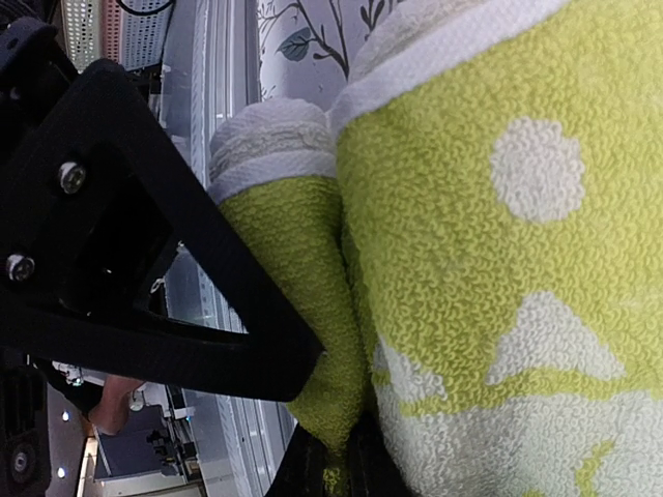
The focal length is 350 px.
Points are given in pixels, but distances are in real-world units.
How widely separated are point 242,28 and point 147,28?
0.578m

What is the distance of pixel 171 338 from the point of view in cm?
6.2

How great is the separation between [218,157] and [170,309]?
0.580m

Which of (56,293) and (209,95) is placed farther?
(209,95)

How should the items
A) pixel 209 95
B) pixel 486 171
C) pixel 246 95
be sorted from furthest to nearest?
pixel 209 95 → pixel 246 95 → pixel 486 171

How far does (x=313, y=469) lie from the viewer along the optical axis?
0.066 metres

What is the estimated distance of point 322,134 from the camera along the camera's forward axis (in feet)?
0.270

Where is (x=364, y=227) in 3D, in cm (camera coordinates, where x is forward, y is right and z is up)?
(7.3, 0.6, 0.4)

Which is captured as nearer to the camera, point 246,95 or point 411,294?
point 411,294

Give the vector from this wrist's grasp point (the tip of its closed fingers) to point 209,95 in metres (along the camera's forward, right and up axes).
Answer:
(0.163, -0.101, 0.174)

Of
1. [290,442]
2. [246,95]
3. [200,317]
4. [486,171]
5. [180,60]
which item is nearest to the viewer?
[486,171]

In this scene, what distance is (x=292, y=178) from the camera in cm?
8.0

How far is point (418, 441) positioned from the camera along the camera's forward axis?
0.217 feet

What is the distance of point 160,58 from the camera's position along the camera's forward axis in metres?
0.681

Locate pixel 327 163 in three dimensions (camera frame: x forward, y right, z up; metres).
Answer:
(0.083, -0.001, 0.020)

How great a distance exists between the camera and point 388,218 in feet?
0.222

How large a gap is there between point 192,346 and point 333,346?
33mm

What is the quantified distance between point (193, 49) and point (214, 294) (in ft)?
0.831

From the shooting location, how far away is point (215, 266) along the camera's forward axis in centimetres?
6.6

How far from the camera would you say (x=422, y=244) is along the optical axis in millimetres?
64

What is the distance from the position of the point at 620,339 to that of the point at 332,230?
0.216 feet

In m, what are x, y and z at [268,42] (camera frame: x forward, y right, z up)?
(0.155, -0.032, 0.101)

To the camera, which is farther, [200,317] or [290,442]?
[200,317]

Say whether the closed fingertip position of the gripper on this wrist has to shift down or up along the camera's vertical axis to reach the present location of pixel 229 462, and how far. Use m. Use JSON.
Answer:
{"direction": "down", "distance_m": 0.166}

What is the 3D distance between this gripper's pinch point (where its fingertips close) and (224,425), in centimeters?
25.2

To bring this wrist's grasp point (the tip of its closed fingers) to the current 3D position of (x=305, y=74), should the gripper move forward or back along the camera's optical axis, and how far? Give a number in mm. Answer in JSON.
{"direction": "forward", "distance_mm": 34}
